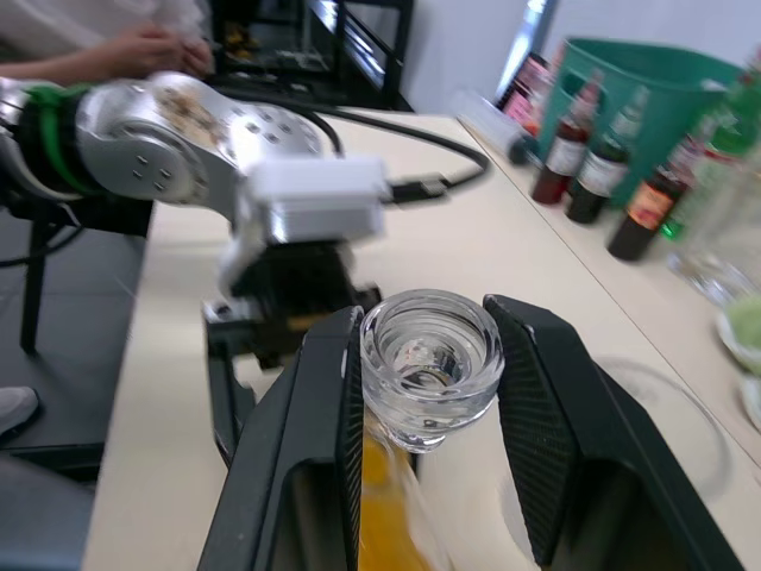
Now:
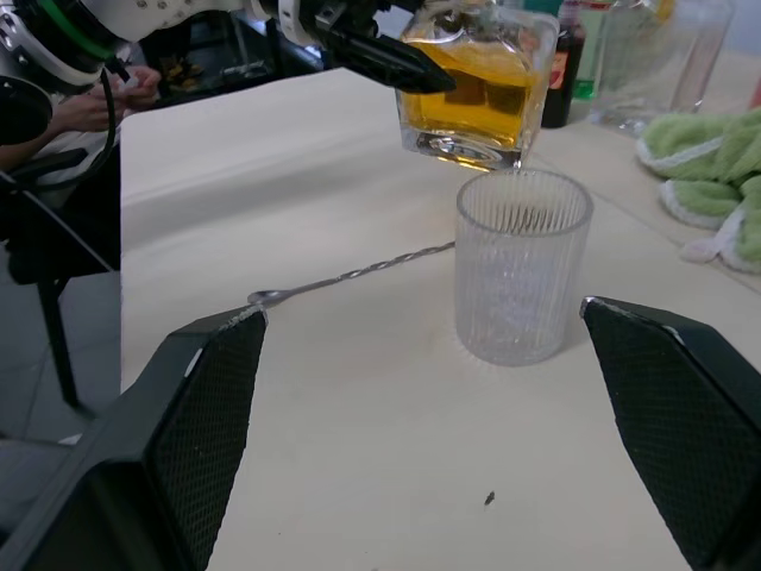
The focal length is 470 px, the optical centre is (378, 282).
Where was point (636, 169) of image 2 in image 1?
[712, 344]
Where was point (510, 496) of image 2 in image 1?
out of view
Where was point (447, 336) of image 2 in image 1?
[490, 508]
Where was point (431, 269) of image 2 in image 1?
hidden
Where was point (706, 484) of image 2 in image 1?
on the gripper
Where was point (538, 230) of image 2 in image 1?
hidden
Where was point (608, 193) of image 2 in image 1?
[678, 364]
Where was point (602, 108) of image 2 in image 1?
[683, 258]
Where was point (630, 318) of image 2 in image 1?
on the gripper
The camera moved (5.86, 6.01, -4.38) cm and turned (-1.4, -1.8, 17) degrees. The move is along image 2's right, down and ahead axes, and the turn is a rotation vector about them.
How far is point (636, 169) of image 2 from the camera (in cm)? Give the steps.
Same point in image 1: (712, 344)
Lens distortion: small
With the camera's turn undone = (712, 344) rotated by (1.4, 1.8, -17) degrees = (736, 229)
Shift in x = 736 - 636 = 100 px
Pixels from centre = 736 - 378 = 358 px
Depth = (focal length × move right - pixels from centre × move ahead) / shift = (470 × 5.86 - 358 × (-4.38)) / 100 = (2754.2 - (-1568.04)) / 100 = 4322.24 / 100 = 43.2 cm
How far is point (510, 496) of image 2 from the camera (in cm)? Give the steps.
Same point in image 1: out of view, so can't triangulate
Depth by eye ≈ 22.2 cm
